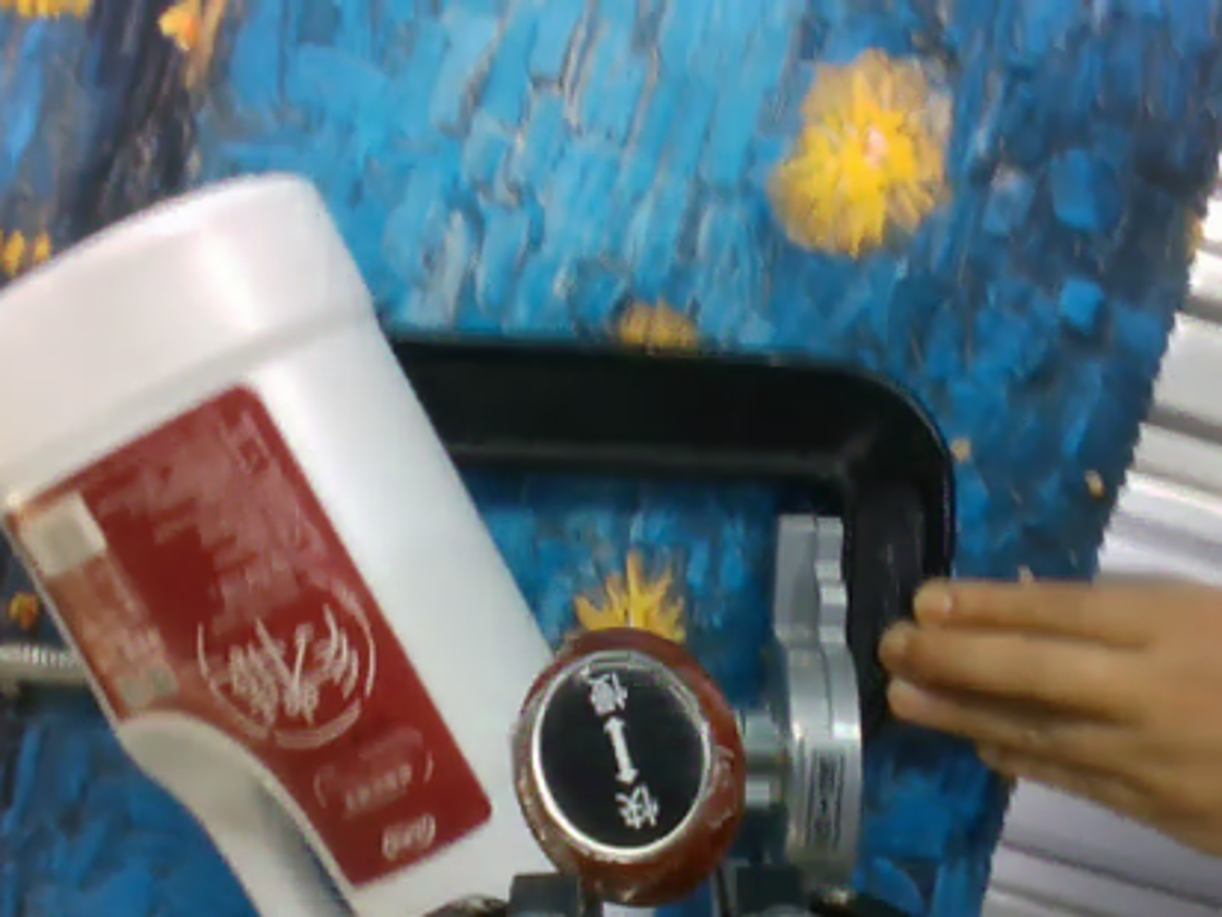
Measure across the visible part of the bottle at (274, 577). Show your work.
Real span ~ 11.9 cm
Edges: (92, 686), (454, 472)
Apparent span = sqrt((454 - 92)**2 + (686 - 472)**2) = 421 px
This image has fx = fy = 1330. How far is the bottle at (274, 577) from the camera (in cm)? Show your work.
Depth = focal length * real span / apparent span = 1330 * 11.9 / 421 = 37.6 cm
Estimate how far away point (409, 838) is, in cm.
36.9
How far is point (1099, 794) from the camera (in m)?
0.441
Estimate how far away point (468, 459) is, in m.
0.461
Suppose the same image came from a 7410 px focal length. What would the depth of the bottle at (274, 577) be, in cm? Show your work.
Depth = focal length * real span / apparent span = 7410 * 11.9 / 421 = 209.5 cm
